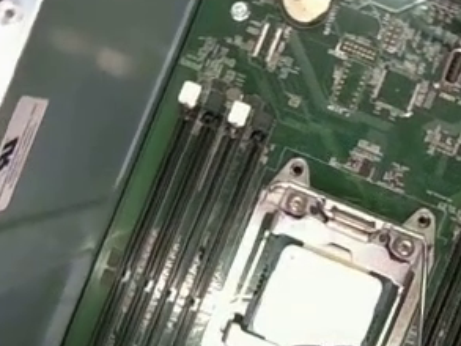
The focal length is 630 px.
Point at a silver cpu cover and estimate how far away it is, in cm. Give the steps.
Pixel: (328, 276)
Opposite edges: (233, 267), (405, 336)
Apparent span = sqrt((405 - 233)**2 + (336 - 267)**2) = 185 px
True span ~ 7.5 cm
Depth = focal length * true span / apparent span = 630 * 7.5 / 185 = 25.5 cm
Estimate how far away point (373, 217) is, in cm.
25.2
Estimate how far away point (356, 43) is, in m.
0.258
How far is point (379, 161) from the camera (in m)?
0.257
